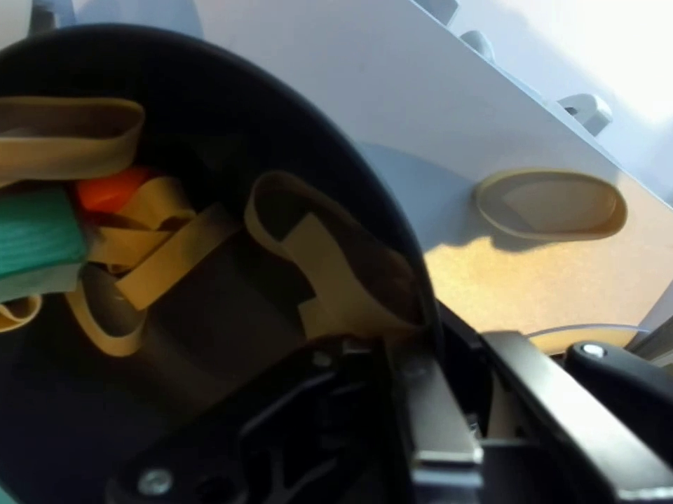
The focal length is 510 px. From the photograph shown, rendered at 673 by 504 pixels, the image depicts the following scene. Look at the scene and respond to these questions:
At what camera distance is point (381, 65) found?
195mm

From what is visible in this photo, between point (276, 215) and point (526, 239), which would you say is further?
point (526, 239)

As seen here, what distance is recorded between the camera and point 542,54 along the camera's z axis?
590 millimetres

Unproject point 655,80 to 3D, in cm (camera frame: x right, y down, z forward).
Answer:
(35.0, -19.0, 58.2)

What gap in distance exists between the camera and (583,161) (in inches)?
7.69

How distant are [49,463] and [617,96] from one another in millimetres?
638

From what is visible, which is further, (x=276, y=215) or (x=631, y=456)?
(x=276, y=215)

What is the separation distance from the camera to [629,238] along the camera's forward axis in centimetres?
20.1

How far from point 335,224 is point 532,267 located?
3.88 inches

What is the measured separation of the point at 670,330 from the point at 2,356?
249mm

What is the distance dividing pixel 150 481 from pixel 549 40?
63.3 centimetres

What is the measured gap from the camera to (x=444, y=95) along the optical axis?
0.195 metres

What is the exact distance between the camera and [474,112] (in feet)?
0.642

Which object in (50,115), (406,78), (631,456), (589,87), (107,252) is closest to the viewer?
(631,456)

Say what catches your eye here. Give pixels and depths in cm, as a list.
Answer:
- green block (17, 241): 15.4 cm

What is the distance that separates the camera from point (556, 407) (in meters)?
0.089

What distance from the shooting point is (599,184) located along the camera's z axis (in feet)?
0.638

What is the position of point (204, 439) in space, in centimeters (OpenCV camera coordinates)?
(-2.3, 3.2, 8.8)
